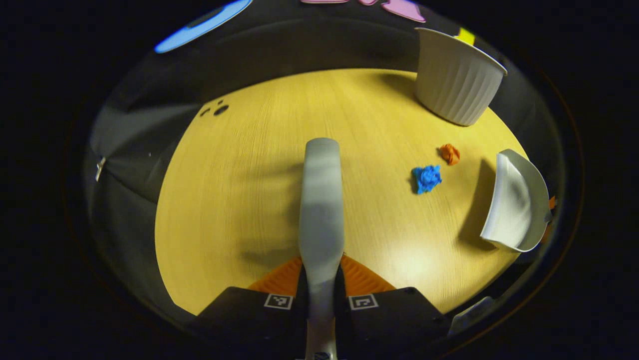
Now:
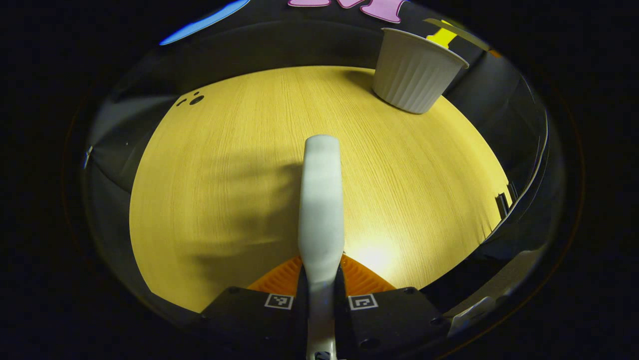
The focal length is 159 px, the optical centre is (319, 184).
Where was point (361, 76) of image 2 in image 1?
[402, 81]
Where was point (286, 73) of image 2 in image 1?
[318, 76]
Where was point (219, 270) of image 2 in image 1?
hidden
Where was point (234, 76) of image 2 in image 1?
[260, 81]
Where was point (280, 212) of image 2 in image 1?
hidden
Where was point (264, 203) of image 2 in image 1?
hidden
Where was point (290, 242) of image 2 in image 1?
hidden
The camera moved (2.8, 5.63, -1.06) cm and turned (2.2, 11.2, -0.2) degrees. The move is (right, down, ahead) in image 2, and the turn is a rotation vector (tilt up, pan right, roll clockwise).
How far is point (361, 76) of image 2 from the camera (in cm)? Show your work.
Match in image 1: (402, 81)
Lens distortion: too large to triangulate
Depth by eye ~ 39.1 cm
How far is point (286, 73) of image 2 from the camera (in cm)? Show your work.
Match in image 1: (318, 76)
Lens distortion: too large to triangulate
Depth by eye ~ 37.1 cm
